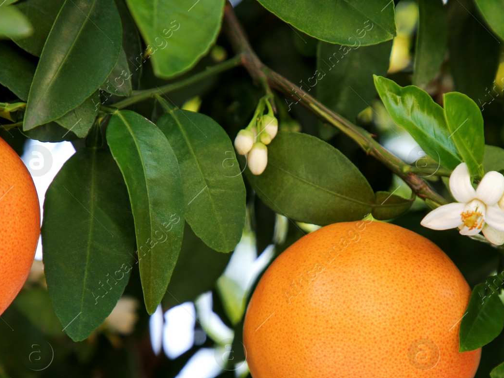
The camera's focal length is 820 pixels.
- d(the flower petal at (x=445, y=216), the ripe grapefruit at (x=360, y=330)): 67 mm
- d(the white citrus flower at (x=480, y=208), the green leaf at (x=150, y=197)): 152 mm
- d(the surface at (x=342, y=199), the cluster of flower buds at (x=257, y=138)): 56 mm
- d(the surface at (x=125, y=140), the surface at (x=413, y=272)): 152 mm
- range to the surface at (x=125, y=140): 385 mm
